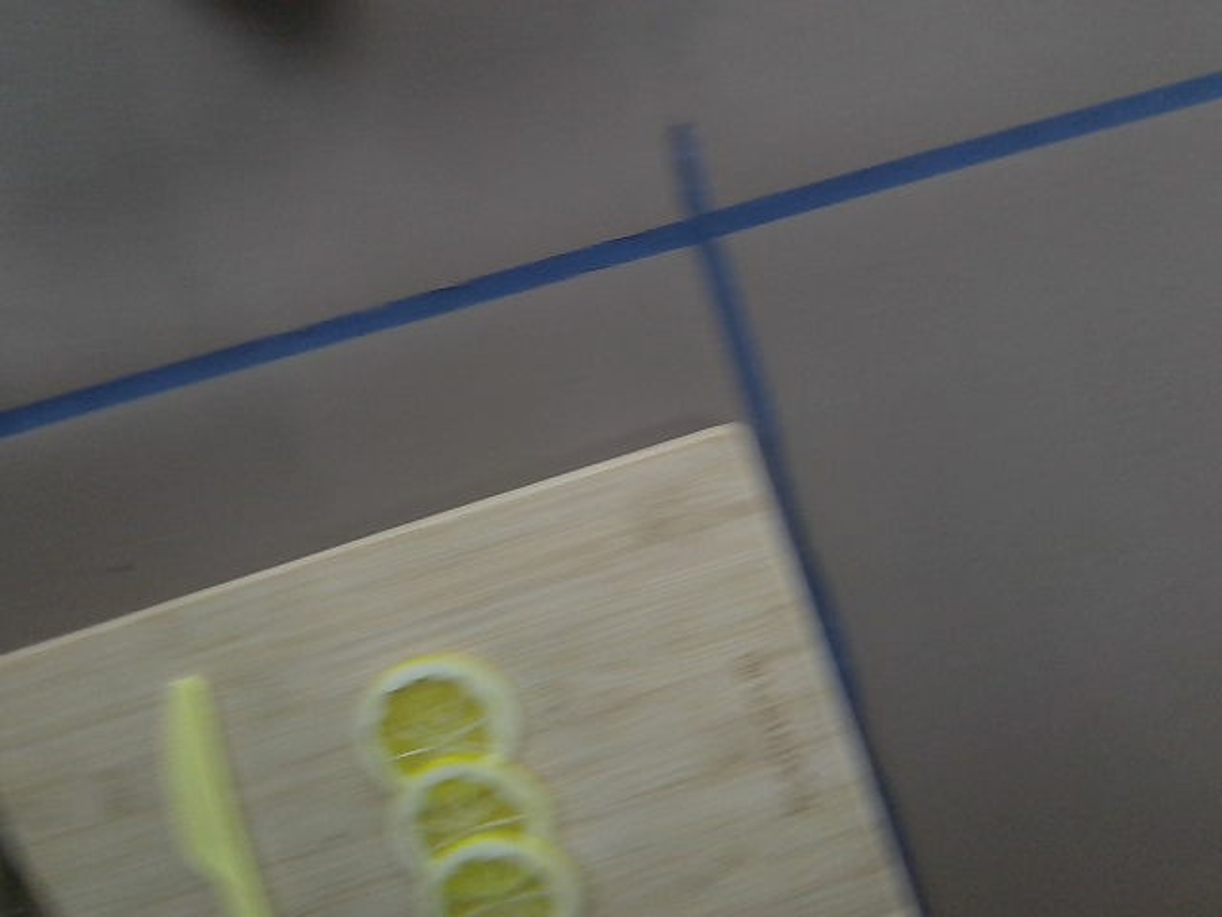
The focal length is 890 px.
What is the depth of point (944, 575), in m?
0.364
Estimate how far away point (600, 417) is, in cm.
35.4
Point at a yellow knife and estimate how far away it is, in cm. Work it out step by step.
Location: (201, 797)
Edges: (170, 812), (236, 794)
Size in the image = √((236 − 170)² + (812 − 794)²) = 68 px
Real size ≈ 2.7 cm
Distance = focal length × real size / size in the image = 890 × 2.7 / 68 = 35.3 cm
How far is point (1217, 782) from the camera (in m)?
0.370
